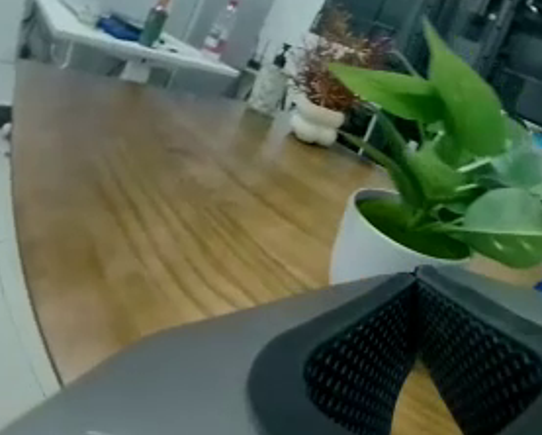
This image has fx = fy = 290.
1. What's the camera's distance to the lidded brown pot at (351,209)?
Lidded brown pot not visible.
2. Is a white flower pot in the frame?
Yes.
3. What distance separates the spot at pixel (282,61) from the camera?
63.4 cm.
